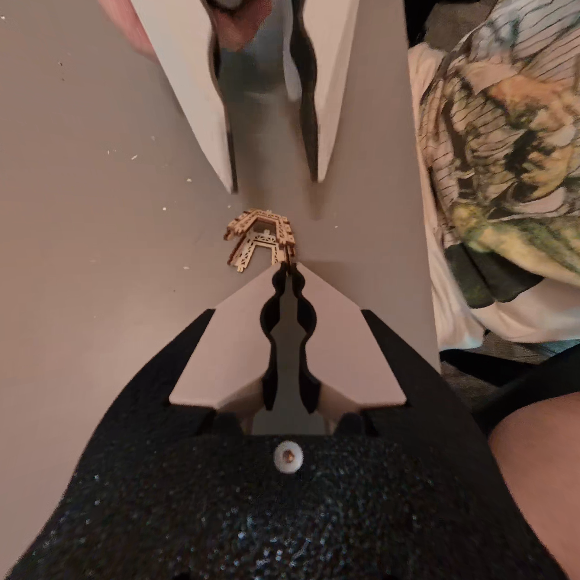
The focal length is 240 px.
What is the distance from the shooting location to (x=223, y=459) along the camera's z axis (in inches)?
1.95

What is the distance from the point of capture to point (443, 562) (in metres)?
0.038

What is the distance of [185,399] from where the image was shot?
0.065 meters

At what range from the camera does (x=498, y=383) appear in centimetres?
34.0

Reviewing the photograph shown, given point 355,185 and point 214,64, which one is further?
point 355,185

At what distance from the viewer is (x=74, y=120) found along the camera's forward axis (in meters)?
0.144

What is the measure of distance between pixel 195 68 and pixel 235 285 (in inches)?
4.00

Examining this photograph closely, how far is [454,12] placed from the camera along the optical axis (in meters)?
1.290

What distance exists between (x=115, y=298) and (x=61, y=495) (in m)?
0.100

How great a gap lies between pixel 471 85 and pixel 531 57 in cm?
3.9

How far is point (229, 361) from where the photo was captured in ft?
0.247

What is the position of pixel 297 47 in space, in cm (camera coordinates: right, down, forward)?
(0.3, -9.1, 9.1)

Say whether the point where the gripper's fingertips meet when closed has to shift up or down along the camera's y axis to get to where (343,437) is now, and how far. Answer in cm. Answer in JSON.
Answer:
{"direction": "down", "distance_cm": 4.7}

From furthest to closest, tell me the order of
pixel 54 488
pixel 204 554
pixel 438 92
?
pixel 438 92, pixel 54 488, pixel 204 554

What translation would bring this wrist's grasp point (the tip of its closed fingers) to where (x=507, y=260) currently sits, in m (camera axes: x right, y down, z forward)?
(0.197, -0.012, 0.067)

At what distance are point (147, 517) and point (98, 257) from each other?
0.460 ft

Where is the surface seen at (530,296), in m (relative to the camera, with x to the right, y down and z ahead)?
(0.235, 0.006, 0.238)

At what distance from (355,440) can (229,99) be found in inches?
8.18

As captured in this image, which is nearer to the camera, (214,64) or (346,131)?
(214,64)

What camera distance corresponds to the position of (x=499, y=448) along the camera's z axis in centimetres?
17.6

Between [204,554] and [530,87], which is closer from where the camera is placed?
[204,554]

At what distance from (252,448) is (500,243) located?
25.0 cm

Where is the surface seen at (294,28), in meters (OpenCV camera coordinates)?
(0.002, -0.093, 0.087)

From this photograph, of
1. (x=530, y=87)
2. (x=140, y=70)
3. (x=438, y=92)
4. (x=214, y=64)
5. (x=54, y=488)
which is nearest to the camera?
(x=214, y=64)

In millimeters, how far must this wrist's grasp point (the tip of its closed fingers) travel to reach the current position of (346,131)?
120

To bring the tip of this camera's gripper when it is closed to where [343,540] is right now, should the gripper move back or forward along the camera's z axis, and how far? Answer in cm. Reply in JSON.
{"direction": "back", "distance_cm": 11.3}

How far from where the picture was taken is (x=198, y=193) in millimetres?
155
